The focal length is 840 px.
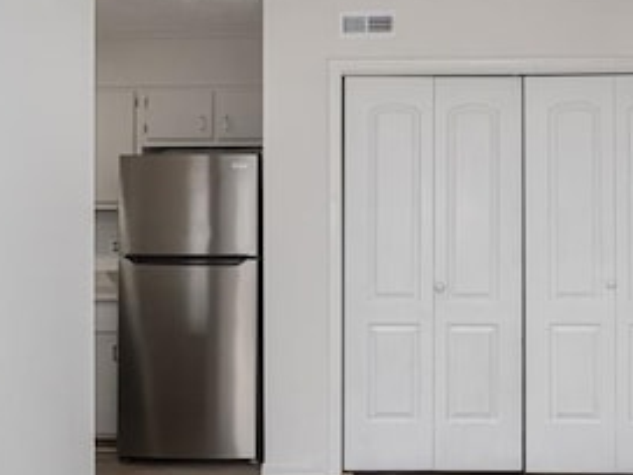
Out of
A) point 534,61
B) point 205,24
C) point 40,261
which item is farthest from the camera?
point 205,24

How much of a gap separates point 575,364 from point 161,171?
2.37 metres

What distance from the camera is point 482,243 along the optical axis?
13.7 ft

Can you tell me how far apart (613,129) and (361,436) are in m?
1.99

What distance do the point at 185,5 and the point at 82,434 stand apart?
225 cm

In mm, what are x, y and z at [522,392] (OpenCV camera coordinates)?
(1041, 781, 4144)

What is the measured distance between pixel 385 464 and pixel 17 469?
185cm

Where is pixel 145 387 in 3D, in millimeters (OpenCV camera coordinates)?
(-877, 794, 4668)

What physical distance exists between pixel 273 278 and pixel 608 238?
168cm

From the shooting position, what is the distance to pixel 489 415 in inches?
165

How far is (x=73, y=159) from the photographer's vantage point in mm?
3401

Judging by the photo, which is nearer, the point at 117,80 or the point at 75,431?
the point at 75,431

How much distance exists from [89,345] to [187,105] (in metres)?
2.06

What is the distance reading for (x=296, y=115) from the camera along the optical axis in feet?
14.0

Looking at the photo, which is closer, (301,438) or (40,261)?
(40,261)

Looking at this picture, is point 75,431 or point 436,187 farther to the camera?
point 436,187

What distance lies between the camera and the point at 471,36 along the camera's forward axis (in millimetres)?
4097

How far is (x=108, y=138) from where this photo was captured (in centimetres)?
532

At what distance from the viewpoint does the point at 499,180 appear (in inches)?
163

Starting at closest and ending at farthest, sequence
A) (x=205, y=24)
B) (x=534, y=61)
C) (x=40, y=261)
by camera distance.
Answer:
(x=40, y=261) < (x=534, y=61) < (x=205, y=24)

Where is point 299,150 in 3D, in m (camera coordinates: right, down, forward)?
(-0.07, -0.43, 4.25)

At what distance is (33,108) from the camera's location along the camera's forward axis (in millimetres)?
3163

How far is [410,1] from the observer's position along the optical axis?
13.6ft
